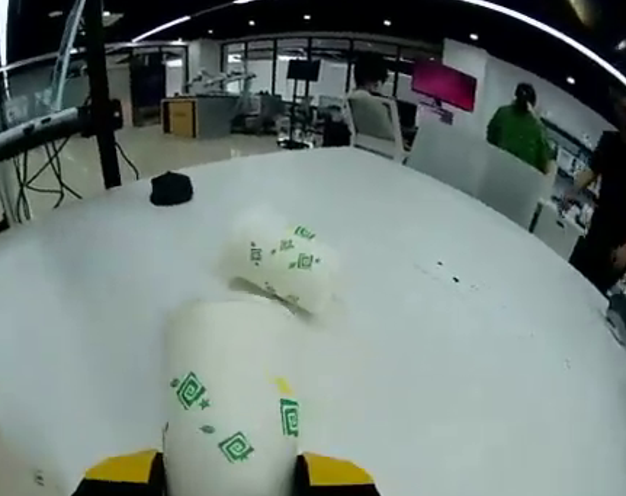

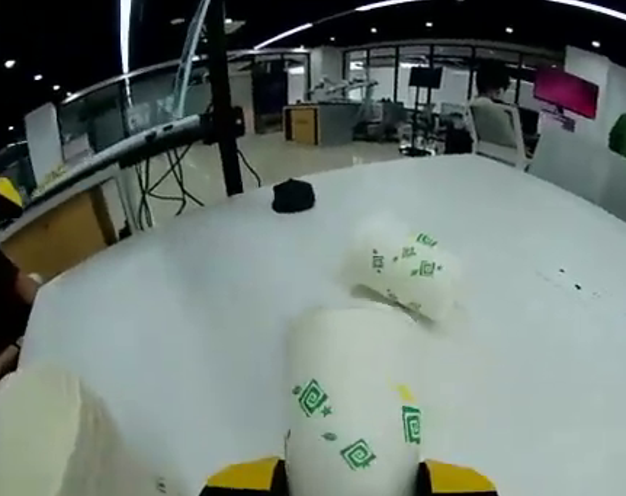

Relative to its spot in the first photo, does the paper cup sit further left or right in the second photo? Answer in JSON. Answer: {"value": "right"}
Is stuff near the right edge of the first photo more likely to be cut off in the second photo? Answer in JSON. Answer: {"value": "yes"}
